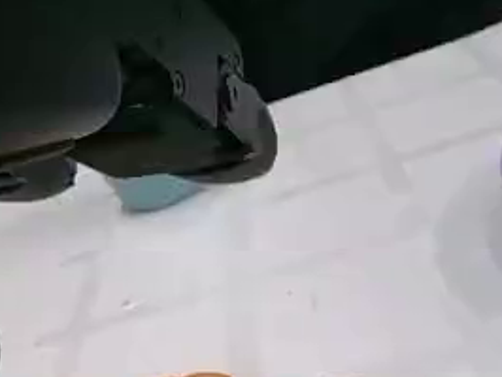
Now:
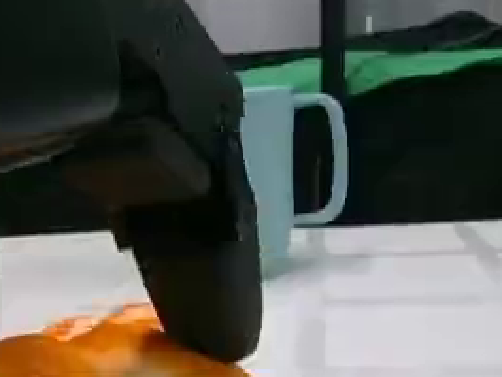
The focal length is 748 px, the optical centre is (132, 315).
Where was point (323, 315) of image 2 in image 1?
[244, 221]
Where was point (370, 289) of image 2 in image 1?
[276, 181]
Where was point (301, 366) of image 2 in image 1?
[233, 277]
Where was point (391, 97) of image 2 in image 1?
out of view
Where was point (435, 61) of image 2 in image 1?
out of view
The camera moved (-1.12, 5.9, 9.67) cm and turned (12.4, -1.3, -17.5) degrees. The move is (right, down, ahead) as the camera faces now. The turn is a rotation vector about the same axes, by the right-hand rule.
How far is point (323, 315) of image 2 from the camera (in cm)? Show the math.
Match in image 1: (244, 221)
Lens distortion: small
With the camera's turn undone = (244, 221) rotated by (-12.4, 1.3, 17.5) degrees = (260, 422)
Parallax in y = 422 - 315 = 107 px
Pixels from centre = 422 - 315 = 107 px
Depth = (focal length · move down - pixels from centre · move ahead) / parallax = (748 · 5.9 - 107 · 9.67) / 107 = (4413.2 - 1034.69) / 107 = 3378.51 / 107 = 31.6 cm
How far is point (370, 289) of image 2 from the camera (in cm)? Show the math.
Match in image 1: (276, 181)
Lens distortion: small
With the camera's turn undone = (276, 181) rotated by (-12.4, 1.3, 17.5) degrees = (301, 393)
Parallax in y = 393 - 289 = 104 px
Pixels from centre = 393 - 315 = 78 px
Depth = (focal length · move down - pixels from centre · move ahead) / parallax = (748 · 5.9 - 78 · 9.67) / 104 = (4413.2 - 754.26) / 104 = 3658.94 / 104 = 35.2 cm
